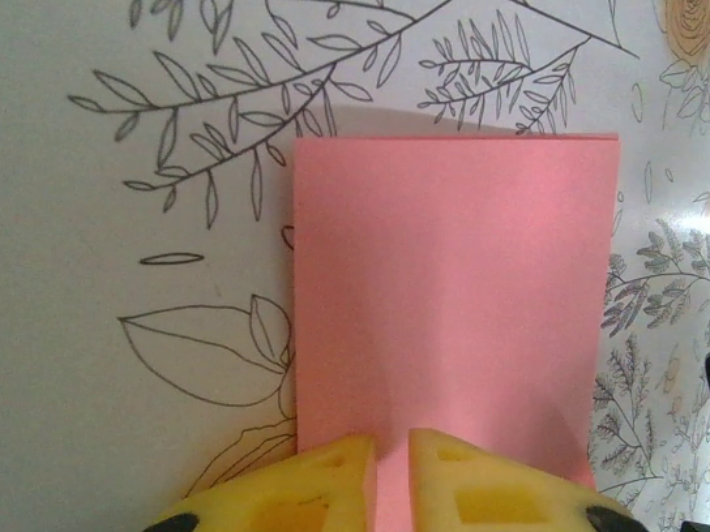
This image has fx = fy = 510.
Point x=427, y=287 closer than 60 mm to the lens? no
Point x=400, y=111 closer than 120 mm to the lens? yes
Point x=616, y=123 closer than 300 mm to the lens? yes
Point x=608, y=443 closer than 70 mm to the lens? no
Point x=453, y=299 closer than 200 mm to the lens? yes
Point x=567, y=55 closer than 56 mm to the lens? no
